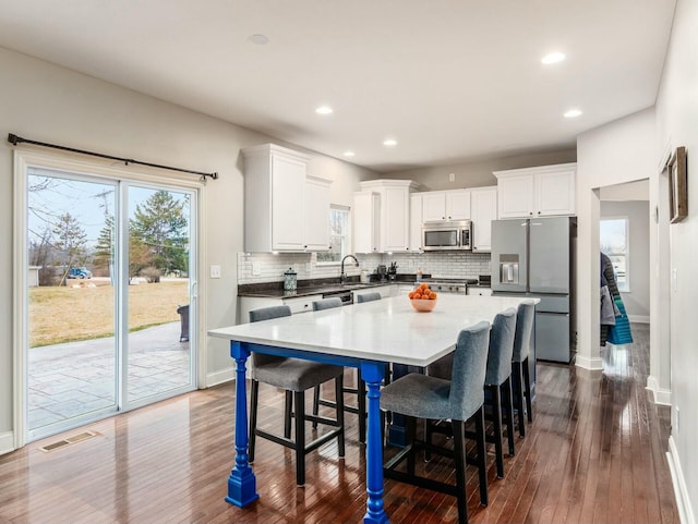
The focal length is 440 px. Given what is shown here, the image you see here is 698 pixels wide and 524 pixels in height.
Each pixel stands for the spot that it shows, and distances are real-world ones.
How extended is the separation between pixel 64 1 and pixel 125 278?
6.94ft

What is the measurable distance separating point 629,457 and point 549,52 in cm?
280

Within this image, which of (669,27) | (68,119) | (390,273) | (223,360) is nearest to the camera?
(669,27)

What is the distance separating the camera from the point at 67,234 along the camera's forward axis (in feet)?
11.3

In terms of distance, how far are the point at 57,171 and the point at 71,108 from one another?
1.64ft

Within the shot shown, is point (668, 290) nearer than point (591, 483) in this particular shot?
No

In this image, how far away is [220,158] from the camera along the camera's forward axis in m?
4.63

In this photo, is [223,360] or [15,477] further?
[223,360]

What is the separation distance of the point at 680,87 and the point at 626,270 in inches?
274

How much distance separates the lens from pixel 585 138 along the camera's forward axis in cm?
520

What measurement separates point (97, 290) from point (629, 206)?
890cm

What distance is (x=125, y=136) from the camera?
3.74 meters

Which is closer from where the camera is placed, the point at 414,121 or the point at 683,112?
the point at 683,112

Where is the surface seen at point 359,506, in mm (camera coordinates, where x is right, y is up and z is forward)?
(54, -1272, 2293)

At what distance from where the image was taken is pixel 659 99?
3.83m

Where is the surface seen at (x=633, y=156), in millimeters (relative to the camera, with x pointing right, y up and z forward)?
(2916, 1086, 4520)

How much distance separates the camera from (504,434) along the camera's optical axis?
3234 millimetres

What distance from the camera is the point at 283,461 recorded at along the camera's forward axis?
9.24 feet

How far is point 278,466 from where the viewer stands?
2.74 metres

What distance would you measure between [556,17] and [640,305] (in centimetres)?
743

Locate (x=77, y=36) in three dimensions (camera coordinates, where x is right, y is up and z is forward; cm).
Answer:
(-176, 147, 286)

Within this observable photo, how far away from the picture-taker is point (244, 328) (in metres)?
2.58

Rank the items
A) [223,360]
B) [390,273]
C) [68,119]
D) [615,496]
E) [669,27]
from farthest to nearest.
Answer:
[390,273] > [223,360] > [68,119] > [669,27] > [615,496]
